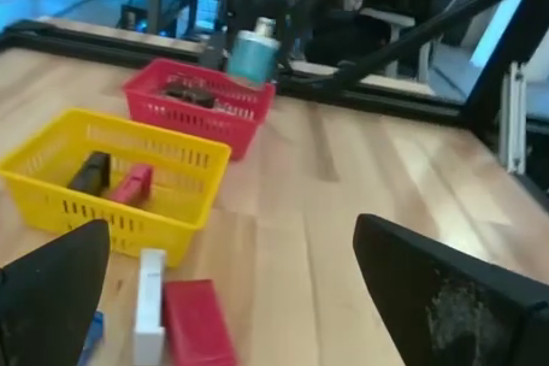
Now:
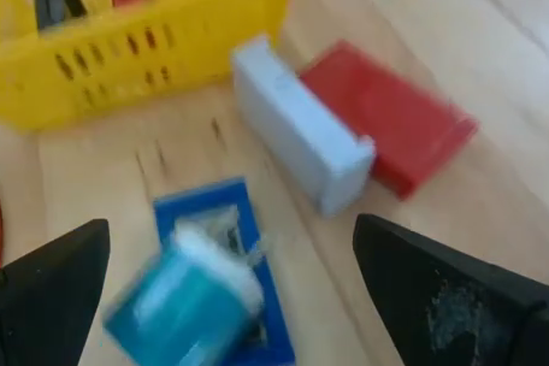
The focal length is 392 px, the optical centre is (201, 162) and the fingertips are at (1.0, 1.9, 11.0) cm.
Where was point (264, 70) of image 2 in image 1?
[148, 266]
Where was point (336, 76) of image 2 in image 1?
[191, 293]
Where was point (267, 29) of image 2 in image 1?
[168, 250]
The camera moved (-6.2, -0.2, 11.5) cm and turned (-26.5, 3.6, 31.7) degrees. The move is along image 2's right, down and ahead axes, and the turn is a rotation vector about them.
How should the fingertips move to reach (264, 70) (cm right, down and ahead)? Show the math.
Match in image 1: (148, 266)
Lens distortion: small
Corrected for the turn = (148, 266) rotated by (26.5, -3.6, -31.7) degrees = (138, 109)
Disparity in x = 138 - 264 = -126 px
Pixels from centre = 138 - 201 = -63 px
Depth = (focal length * move right - pixels from centre * move ahead) / disparity = (392 * (-6.2) - (-63) * 11.5) / (-126) = (-2430.4 - (-724.5)) / (-126) = -1705.9 / (-126) = 13.5 cm
Right of the camera = (x - centre x) * depth / focal length = (264 - 201) * 13.5 / 392 = 2.2 cm
Down from the camera = (y - centre y) * depth / focal length = (70 - 162) * 13.5 / 392 = -3.2 cm
From the fingertips = (right, down, depth) - fingertips = (2.2, -3.2, 13.5) - (1.0, 1.9, 11.0) = (1.2, -5.1, 2.5) cm
Between the fingers? no
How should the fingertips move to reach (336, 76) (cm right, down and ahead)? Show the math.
Match in image 1: (191, 293)
Lens distortion: small
Corrected for the turn = (191, 293) rotated by (26.5, -3.6, -31.7) degrees = (187, 109)
Disparity in x = 187 - 336 = -149 px
Pixels from centre = 187 - 201 = -14 px
Depth = (focal length * move right - pixels from centre * move ahead) / disparity = (392 * (-6.2) - (-14) * 11.5) / (-149) = (-2430.4 - (-161)) / (-149) = -2269.4 / (-149) = 15.2 cm
Right of the camera = (x - centre x) * depth / focal length = (336 - 201) * 15.2 / 392 = 5.2 cm
Down from the camera = (y - centre y) * depth / focal length = (76 - 162) * 15.2 / 392 = -3.3 cm
From the fingertips = (right, down, depth) - fingertips = (5.2, -3.3, 15.2) - (1.0, 1.9, 11.0) = (4.2, -5.2, 4.2) cm
Between the fingers? no
